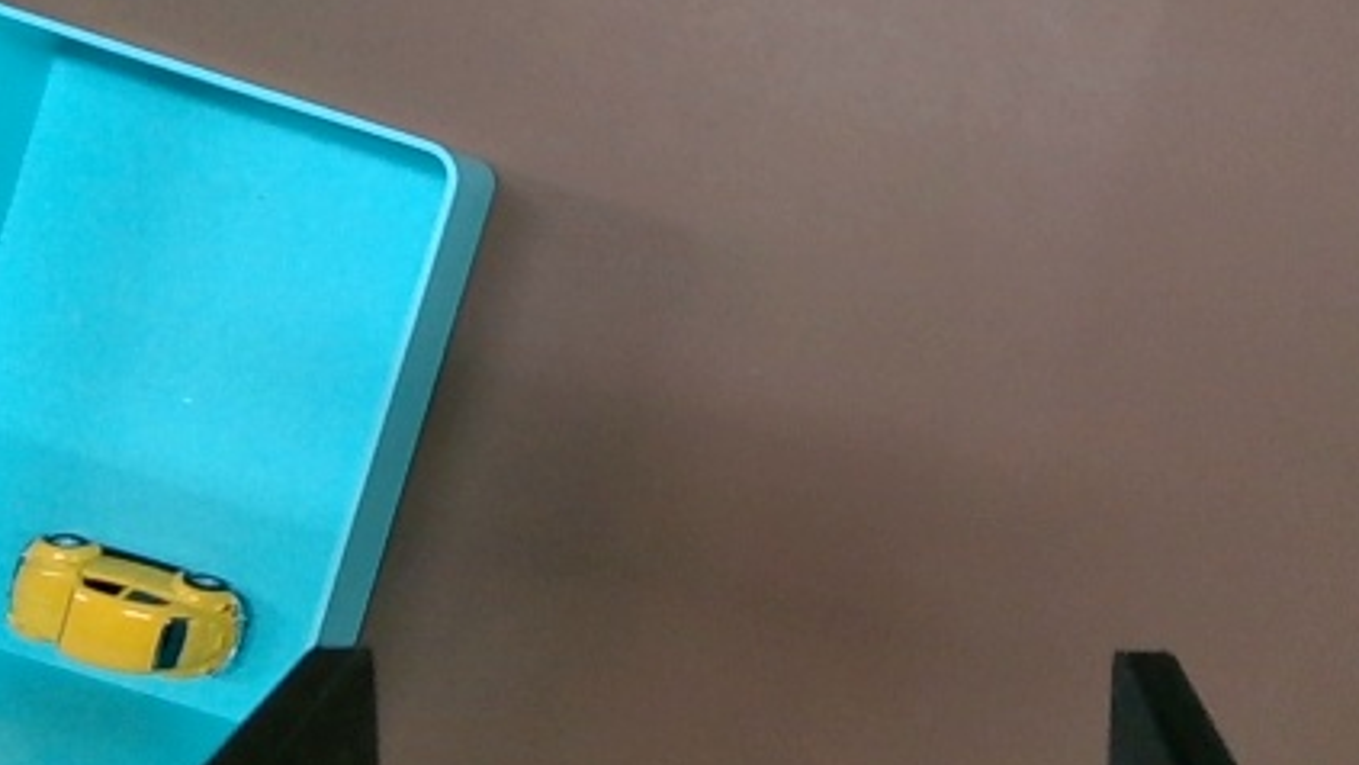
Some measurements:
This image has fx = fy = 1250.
End to end, the yellow beetle car spans about 10.4 cm.
In this image, the depth of the yellow beetle car is roughly 56.0 cm.
